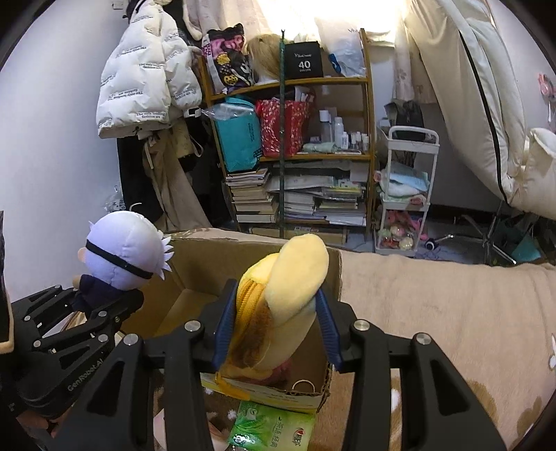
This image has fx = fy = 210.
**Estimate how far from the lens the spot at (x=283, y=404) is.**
Roughly 5 inches from the viewpoint.

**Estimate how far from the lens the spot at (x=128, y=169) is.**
Roughly 31 inches from the viewpoint.

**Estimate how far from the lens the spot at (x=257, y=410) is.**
Roughly 6 inches from the viewpoint.

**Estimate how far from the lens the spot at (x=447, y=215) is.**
Roughly 39 inches from the viewpoint.

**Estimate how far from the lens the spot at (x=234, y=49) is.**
Roughly 26 inches from the viewpoint.

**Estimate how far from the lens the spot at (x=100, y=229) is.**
Roughly 5 inches from the viewpoint.

